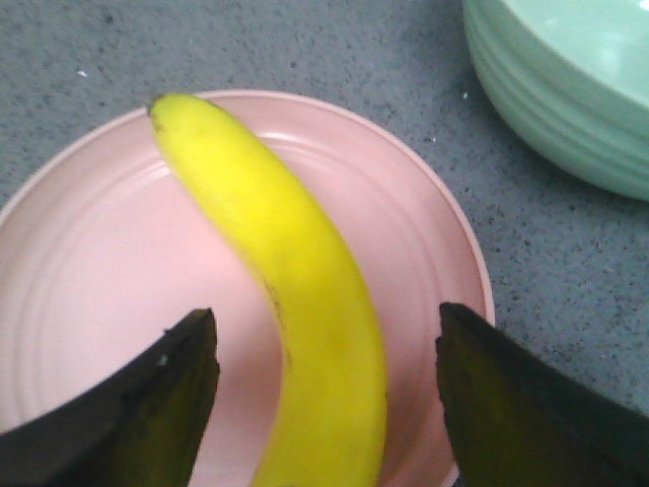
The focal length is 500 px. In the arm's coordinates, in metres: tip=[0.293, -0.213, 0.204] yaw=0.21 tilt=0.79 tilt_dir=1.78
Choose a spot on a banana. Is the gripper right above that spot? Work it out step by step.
Banana: at (328, 435)
Going straight down, the gripper lands at: (318, 388)
Error right in the picture ≈ 0.003 m
Error up in the picture ≈ -0.013 m
Picture right, in the arm's axes = (cos(yaw), sin(yaw)) = (cos(0.21), sin(0.21)) = (0.978, 0.208)
Picture up, in the arm's axes = (-sin(yaw), cos(yaw)) = (-0.208, 0.978)
Move = error right × picture right + error up × picture up = 0.003 × (0.978, 0.208) + (-0.013) × (-0.208, 0.978) = (0.006, -0.012) m
New position = tip + move = (0.293, -0.213) + (0.006, -0.012) = (0.299, -0.225) m
Distance to move = √(0.006² + (-0.012)²) = 0.013 m
Lined up (within 0.02 m)? 0.013 < 0.02, so yes
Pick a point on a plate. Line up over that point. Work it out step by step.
Plate: at (109, 254)
Going straight down, the gripper lands at: (318, 388)
Error right in the picture ≈ -0.091 m
Error up in the picture ≈ 0.059 m
Picture right, in the arm's axes = (cos(yaw), sin(yaw)) = (cos(0.21), sin(0.21)) = (0.978, 0.208)
Picture up, in the arm's axes = (-sin(yaw), cos(yaw)) = (-0.208, 0.978)
Move = error right × picture right + error up × picture up = -0.091 × (0.978, 0.208) + 0.059 × (-0.208, 0.978) = (-0.101, 0.039) m
New position = tip + move = (0.293, -0.213) + (-0.101, 0.039) = (0.192, -0.174) m
Distance to move = √((-0.101)² + 0.039²) = 0.108 m
Lined up already (within 0.02 m)? 0.108 ≥ 0.02, so no
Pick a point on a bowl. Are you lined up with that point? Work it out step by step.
Bowl: at (562, 66)
Going straight down, the gripper lands at: (318, 388)
Error right in the picture ≈ 0.075 m
Error up in the picture ≈ 0.096 m
Picture right, in the arm's axes = (cos(yaw), sin(yaw)) = (cos(0.21), sin(0.21)) = (0.978, 0.208)
Picture up, in the arm's axes = (-sin(yaw), cos(yaw)) = (-0.208, 0.978)
Move = error right × picture right + error up × picture up = 0.075 × (0.978, 0.208) + 0.096 × (-0.208, 0.978) = (0.053, 0.109) m
New position = tip + move = (0.293, -0.213) + (0.053, 0.109) = (0.346, -0.104) m
Distance to move = √(0.053² + 0.109²) = 0.121 m
Lined up (within 0.02 m)? 0.121 ≥ 0.02, so no
